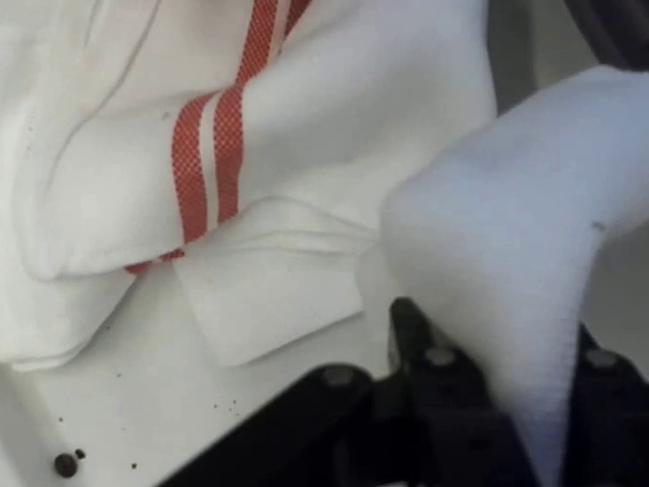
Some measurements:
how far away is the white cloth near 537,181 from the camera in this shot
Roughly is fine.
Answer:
~14 cm
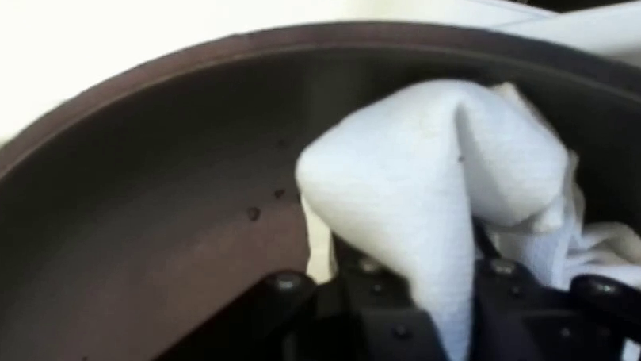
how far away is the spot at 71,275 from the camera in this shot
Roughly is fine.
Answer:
~19 cm
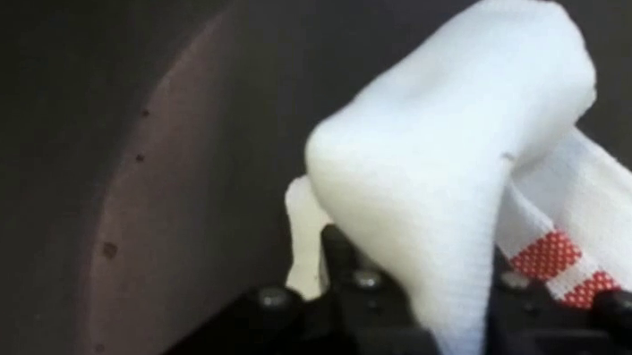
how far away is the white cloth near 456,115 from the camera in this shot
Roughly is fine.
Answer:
~13 cm
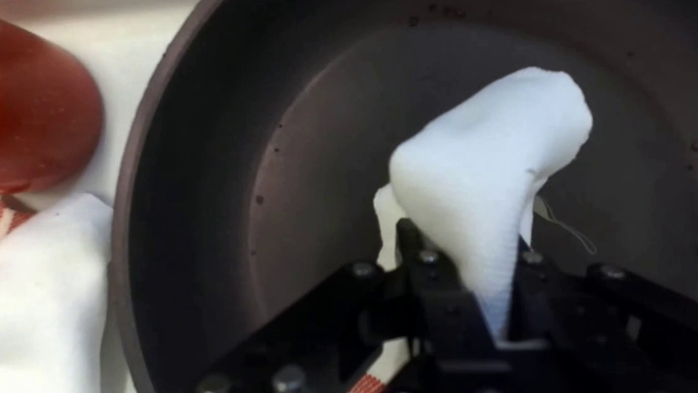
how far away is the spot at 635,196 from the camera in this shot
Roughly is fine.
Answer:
~23 cm
